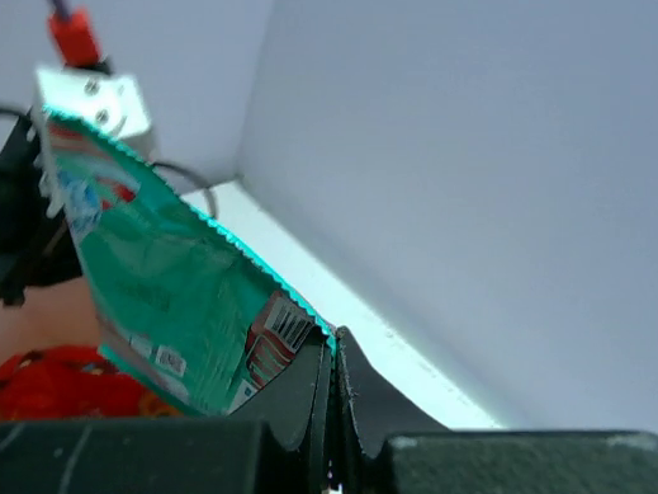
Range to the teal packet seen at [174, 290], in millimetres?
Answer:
About 156 mm
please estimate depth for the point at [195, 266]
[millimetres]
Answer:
About 149 mm
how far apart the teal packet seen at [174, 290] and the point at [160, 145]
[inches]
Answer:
About 28.8 in
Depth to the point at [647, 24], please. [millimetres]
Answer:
About 500 mm
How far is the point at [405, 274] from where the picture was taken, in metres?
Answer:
About 0.801 m
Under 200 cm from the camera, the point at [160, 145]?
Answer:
Yes
